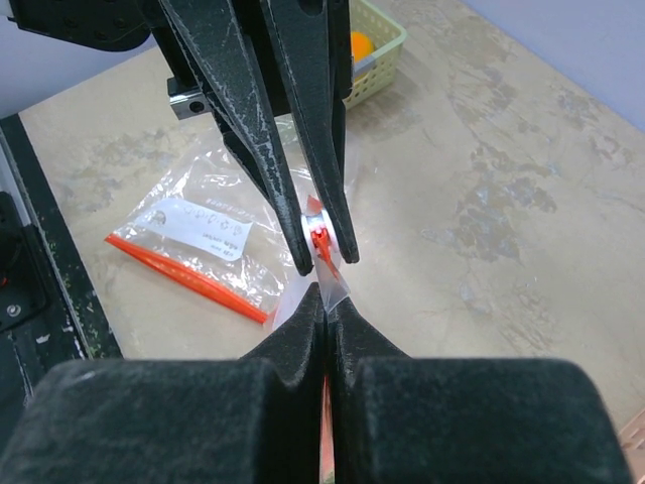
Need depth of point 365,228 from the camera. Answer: The depth is 0.489 metres.
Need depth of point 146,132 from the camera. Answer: The depth is 0.579 metres.
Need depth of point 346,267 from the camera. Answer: The depth is 0.469 metres.
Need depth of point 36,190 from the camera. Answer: The depth is 0.550 metres.
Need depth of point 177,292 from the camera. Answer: The depth is 0.470 metres.
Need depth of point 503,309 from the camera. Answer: The depth is 0.436 metres.
